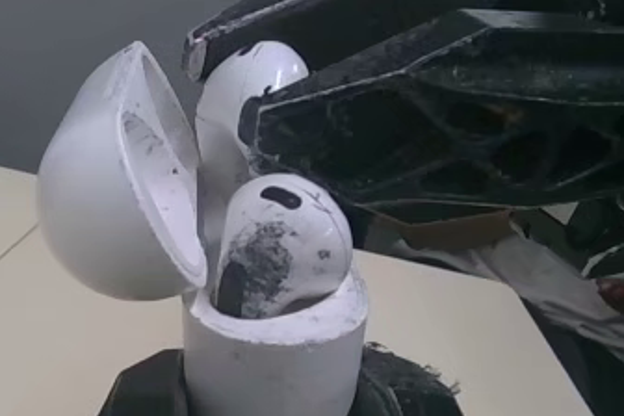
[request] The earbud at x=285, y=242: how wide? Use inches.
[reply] 0.5 inches
